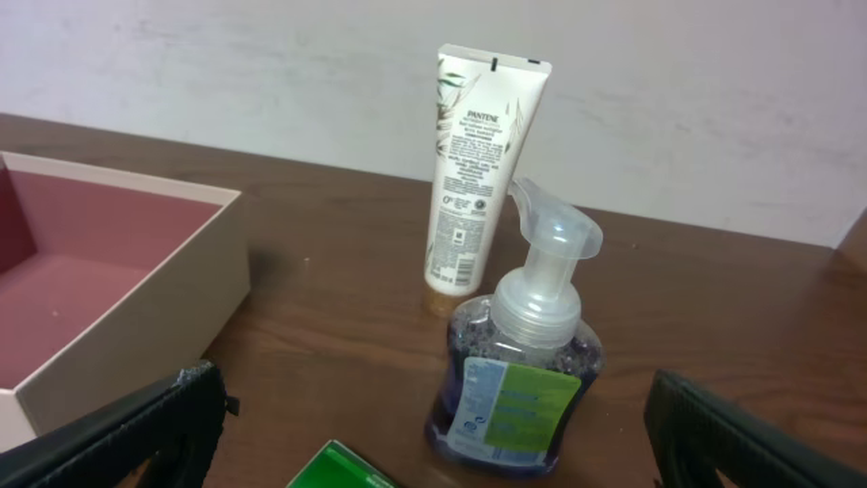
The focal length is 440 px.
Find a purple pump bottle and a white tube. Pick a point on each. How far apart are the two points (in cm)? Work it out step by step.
Purple pump bottle: at (522, 366), depth ≈ 20.5 cm
White tube: at (477, 170), depth ≈ 31.3 cm
Gap in the image plane ≈ 10.9 cm
Depth gap = 31.3 - 20.5 = 10.8 cm
Distance = √(gap in the image plane² + depth gap²) = √(10.9² + 10.8²) = 15.3 cm
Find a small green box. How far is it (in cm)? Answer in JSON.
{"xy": [339, 468], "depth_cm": 22.4}
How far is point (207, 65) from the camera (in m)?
0.562
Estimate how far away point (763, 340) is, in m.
0.406
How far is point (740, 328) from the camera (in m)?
0.418
